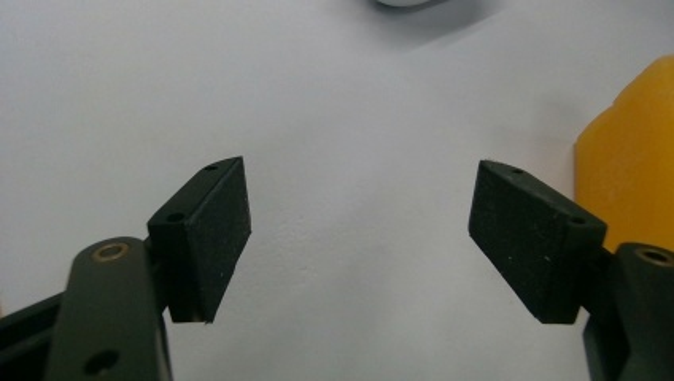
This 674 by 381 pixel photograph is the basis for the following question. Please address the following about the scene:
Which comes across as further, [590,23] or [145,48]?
[590,23]

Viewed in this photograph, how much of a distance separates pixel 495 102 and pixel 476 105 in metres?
0.01

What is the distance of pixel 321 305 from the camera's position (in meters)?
0.16

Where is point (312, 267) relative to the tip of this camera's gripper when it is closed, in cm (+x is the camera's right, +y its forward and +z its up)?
(-1.7, 5.8, -4.1)

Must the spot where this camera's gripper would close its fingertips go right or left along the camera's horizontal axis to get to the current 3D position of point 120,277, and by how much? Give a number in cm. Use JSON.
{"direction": "left", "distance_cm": 4.6}

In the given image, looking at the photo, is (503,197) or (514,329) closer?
(503,197)

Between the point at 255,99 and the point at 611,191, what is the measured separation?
0.20m

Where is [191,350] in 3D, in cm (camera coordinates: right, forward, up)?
(-6.1, 14.3, -6.7)

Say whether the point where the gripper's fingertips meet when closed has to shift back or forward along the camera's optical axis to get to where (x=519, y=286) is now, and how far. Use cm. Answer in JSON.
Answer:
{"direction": "back", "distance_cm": 2.0}

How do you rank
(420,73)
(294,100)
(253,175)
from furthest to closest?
(420,73) > (294,100) > (253,175)

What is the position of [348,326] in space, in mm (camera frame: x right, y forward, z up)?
(5, 153, -60)

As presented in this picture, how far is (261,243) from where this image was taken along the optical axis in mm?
170

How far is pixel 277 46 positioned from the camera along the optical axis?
248 mm

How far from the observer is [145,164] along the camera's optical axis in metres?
0.19

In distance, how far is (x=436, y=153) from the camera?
0.21 meters

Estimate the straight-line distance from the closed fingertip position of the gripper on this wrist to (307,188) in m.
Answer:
0.08

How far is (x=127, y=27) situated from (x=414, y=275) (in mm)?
260

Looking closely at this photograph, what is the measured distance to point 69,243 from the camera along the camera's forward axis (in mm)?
163

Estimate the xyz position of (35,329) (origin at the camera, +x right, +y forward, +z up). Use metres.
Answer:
(-0.056, 0.063, -0.026)

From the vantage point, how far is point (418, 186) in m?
0.19

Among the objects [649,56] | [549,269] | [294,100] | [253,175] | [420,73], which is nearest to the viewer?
[549,269]

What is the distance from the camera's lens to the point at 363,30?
0.865 feet

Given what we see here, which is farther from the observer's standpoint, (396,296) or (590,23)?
(590,23)

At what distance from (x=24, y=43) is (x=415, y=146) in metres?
0.27

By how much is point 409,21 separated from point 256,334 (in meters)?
0.25

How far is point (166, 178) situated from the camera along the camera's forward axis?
7.30 inches

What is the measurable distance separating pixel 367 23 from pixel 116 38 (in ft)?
0.60
